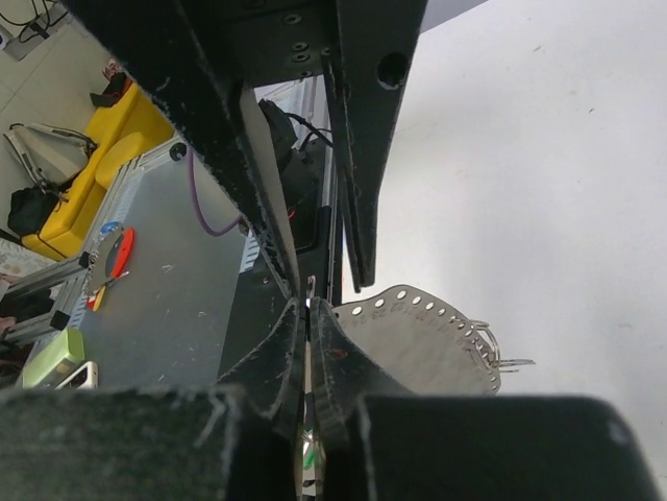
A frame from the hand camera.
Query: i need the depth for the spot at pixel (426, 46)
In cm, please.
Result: 65.9 cm
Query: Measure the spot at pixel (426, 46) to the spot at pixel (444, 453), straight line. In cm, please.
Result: 71.2 cm
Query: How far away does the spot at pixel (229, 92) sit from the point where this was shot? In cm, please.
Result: 11.1 cm
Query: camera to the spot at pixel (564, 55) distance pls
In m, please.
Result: 0.506 m
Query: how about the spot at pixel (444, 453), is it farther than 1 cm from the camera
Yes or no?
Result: yes
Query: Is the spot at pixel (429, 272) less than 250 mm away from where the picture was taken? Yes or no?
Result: no
